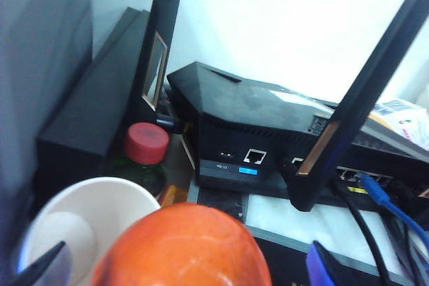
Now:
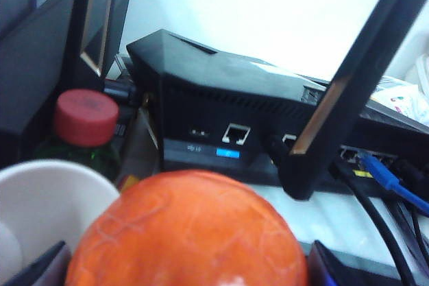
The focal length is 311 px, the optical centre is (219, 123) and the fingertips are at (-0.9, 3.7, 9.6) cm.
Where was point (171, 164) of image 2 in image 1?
[204, 178]
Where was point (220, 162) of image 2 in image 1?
[241, 178]
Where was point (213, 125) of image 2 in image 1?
[237, 149]
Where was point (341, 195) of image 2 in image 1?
[338, 208]
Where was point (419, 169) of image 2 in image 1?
[414, 188]
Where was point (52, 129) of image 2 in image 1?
[123, 150]
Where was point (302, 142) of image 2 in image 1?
[306, 166]
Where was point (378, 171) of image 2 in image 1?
[372, 189]
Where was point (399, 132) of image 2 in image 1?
[394, 158]
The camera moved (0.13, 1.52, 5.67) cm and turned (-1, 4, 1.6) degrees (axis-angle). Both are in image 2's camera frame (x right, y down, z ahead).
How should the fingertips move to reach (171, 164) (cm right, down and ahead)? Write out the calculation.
In image 1: (204, 178)
Lens distortion: small
Without the rotation = (204, 178) rotated by (1, -4, -1.6) degrees = (184, 173)
Parallax in x = 184 − 171 = 13 px
Pixels from centre = 184 − 219 = -35 px
Depth = (focal length × move right − pixels from centre × move ahead) / parallax = (311 × 0.13 − (-35) × 5.67) / 13 = (40.43 − (-198.45)) / 13 = 238.88 / 13 = 18.4 cm
Right of the camera = (x − centre x) × depth / focal length = (171 − 219) × 18.4 / 311 = -2.8 cm
Down from the camera = (y − centre y) × depth / focal length = (164 − 123) × 18.4 / 311 = 2.4 cm
Offset = (right, down, depth) − fingertips = (-2.8, 2.4, 18.4) − (-0.9, 3.7, 9.6) = (-1.9, -1.3, 8.8) cm
Between the fingers? no
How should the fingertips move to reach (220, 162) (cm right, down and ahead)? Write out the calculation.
In image 1: (241, 178)
Lens distortion: small
Without the rotation = (241, 178) rotated by (1, -4, -1.6) degrees = (221, 172)
Parallax in y = 172 − 162 = 10 px
Pixels from centre = 172 − 123 = 49 px
Depth = (focal length × move down − pixels from centre × move ahead) / parallax = (311 × 1.52 − 49 × 5.67) / 10 = (472.72 − 277.83) / 10 = 194.89 / 10 = 19.5 cm
Right of the camera = (x − centre x) × depth / focal length = (220 − 219) × 19.5 / 311 = 0.1 cm
Down from the camera = (y − centre y) × depth / focal length = (162 − 123) × 19.5 / 311 = 2.4 cm
Offset = (right, down, depth) − fingertips = (0.1, 2.4, 19.5) − (-0.9, 3.7, 9.6) = (1.0, -1.3, 9.9) cm
Between the fingers? no
